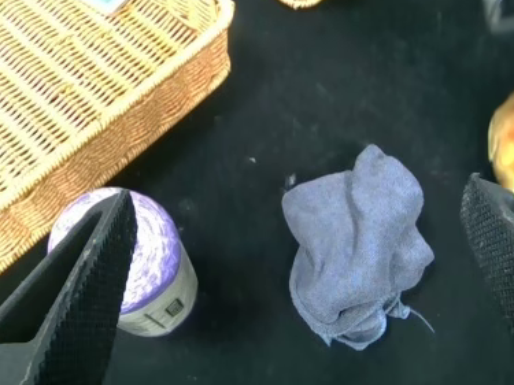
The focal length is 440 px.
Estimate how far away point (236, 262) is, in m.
0.321
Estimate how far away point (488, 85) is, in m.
0.399
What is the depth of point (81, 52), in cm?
36.6
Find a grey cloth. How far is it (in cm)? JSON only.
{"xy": [363, 256], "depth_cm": 26.9}
